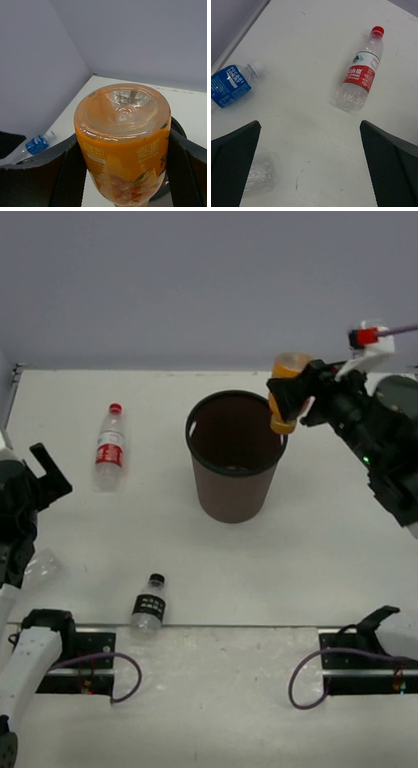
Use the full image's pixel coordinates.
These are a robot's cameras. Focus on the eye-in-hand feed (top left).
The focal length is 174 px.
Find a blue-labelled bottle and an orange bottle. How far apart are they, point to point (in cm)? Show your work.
Blue-labelled bottle: pixel (37, 144), depth ~ 71.6 cm
Orange bottle: pixel (123, 141), depth ~ 9.0 cm
Offset across the image ~ 40.7 cm
Depth offset = 71.6 - 9.0 = 62.6 cm
Straight-line distance = sqrt(offset across the image**2 + depth offset**2) = sqrt(40.7**2 + 62.6**2) = 74.7 cm
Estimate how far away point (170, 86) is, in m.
0.768
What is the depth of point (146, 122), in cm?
10.1
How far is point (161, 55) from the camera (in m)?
0.694
